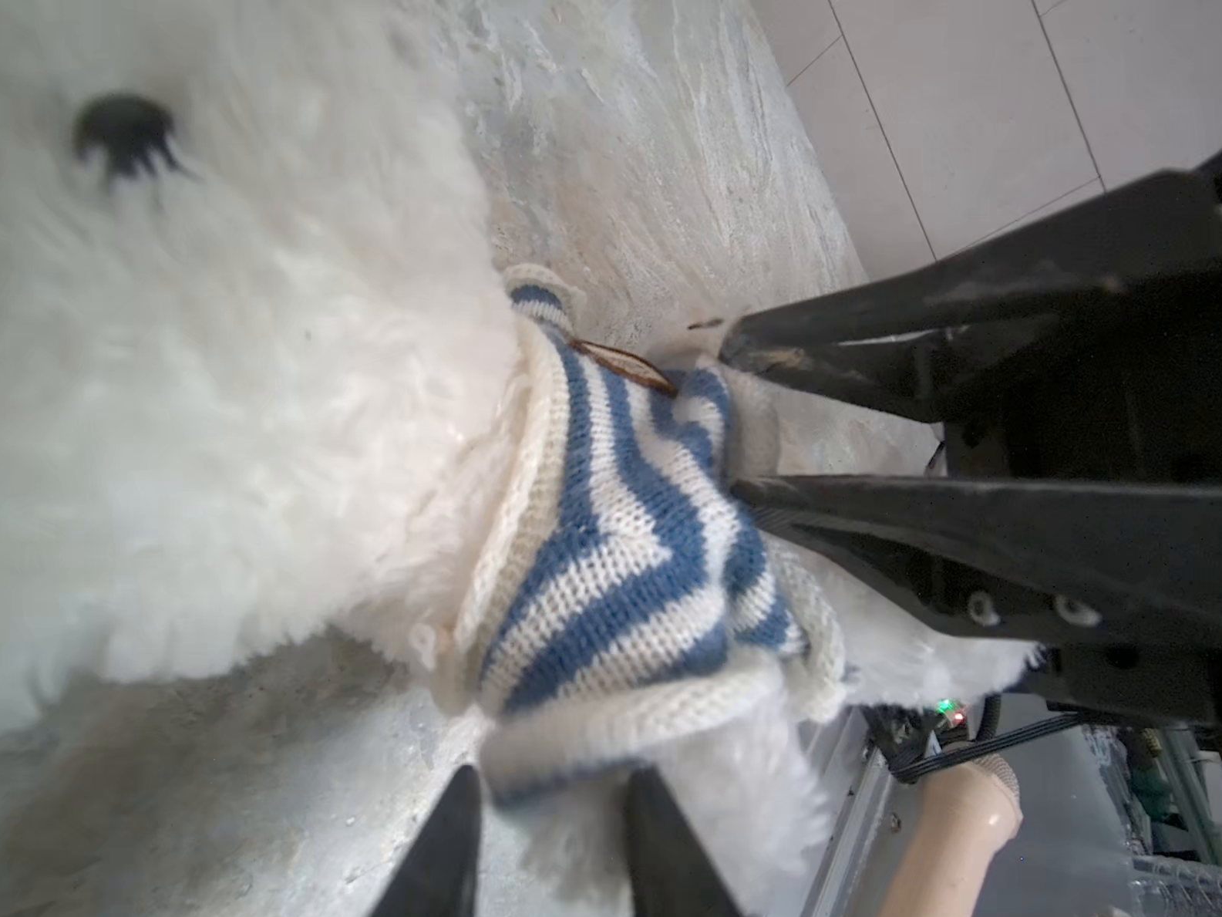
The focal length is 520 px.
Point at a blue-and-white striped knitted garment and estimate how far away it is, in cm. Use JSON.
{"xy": [636, 634], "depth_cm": 9.2}
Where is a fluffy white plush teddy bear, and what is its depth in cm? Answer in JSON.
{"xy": [189, 355], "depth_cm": 6.4}
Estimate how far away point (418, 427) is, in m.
0.088
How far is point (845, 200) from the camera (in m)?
0.573
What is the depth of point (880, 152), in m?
0.543
